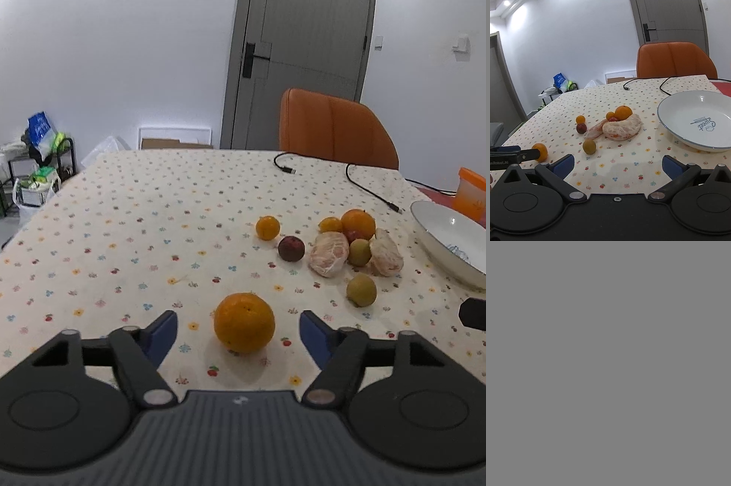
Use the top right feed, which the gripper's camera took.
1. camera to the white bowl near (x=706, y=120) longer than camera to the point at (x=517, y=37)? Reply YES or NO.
NO
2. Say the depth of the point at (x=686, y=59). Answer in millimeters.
623 mm
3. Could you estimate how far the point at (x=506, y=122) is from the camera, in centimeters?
214.3 cm
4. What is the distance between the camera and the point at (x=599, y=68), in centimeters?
180.3 cm
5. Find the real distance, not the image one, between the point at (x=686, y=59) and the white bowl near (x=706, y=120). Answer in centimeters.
54.9 cm
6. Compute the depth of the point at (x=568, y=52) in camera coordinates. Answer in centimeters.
178.0 cm
